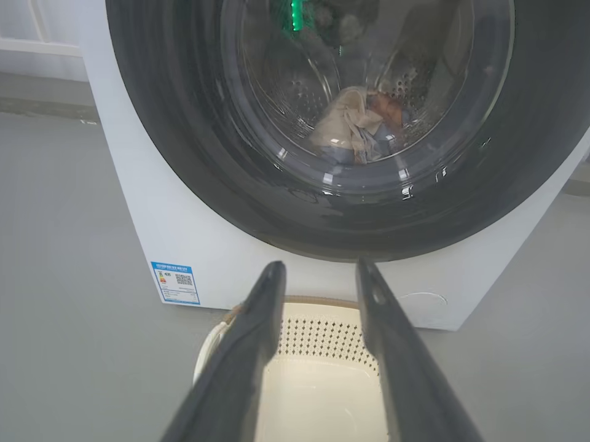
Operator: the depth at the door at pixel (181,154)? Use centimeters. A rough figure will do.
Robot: Roughly 35cm from the viewpoint.
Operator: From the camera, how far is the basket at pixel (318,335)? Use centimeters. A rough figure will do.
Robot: The camera is 50cm from the basket at pixel (318,335).
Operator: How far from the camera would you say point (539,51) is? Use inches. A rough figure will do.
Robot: Its depth is about 10in.
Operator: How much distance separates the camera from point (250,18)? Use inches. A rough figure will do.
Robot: I'd say 13in.
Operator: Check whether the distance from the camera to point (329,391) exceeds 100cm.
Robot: No
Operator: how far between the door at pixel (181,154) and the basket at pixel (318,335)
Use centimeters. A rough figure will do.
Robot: Somewhere around 34cm.
